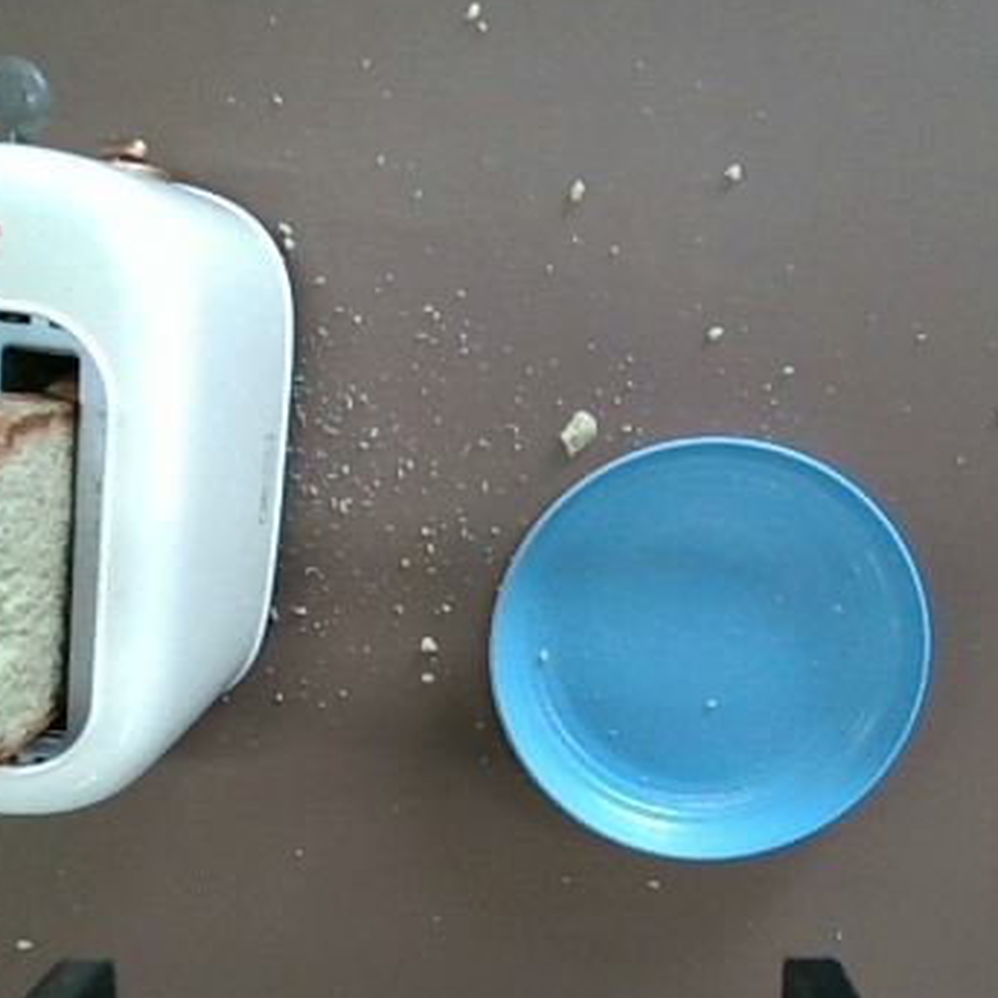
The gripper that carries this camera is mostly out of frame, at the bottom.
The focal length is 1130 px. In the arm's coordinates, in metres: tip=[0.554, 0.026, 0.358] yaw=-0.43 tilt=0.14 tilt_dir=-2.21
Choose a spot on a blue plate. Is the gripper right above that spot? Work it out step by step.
Blue plate: at (711, 615)
Spot straight below the gripper: (523, 515)
Error right in the image ≈ 0.086 m
Error up in the image ≈ -0.048 m
Image right, in the arm's axes = (cos(yaw), sin(yaw)) = (cos(-0.43), sin(-0.43)) = (0.909, -0.417)
Image up, in the arm's axes = (-sin(yaw), cos(yaw)) = (0.417, 0.909)
Move = error right × image right + error up × image up = 0.086 × (0.909, -0.417) + (-0.048) × (0.417, 0.909) = (0.058, -0.079) m
New position = tip + move = (0.554, 0.026) + (0.058, -0.079) = (0.612, -0.053) m
Distance to move = √(0.058² + (-0.079)²) = 0.098 m
Lined up (within 0.02 m)? 0.098 ≥ 0.02, so no
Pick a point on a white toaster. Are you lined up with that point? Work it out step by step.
White toaster: at (21, 260)
Spot straight below the gripper: (523, 515)
Error right in the image ≈ -0.146 m
Error up in the image ≈ 0.112 m
Image right, in the arm's axes = (cos(yaw), sin(yaw)) = (cos(-0.43), sin(-0.43)) = (0.909, -0.417)
Image up, in the arm's axes = (-sin(yaw), cos(yaw)) = (0.417, 0.909)
Move = error right × image right + error up × image up = -0.146 × (0.909, -0.417) + 0.112 × (0.417, 0.909) = (-0.086, 0.163) m
New position = tip + move = (0.554, 0.026) + (-0.086, 0.163) = (0.468, 0.189) m
Distance to move = √((-0.086)² + 0.163²) = 0.184 m
Lined up (within 0.02 m)? 0.184 ≥ 0.02, so no
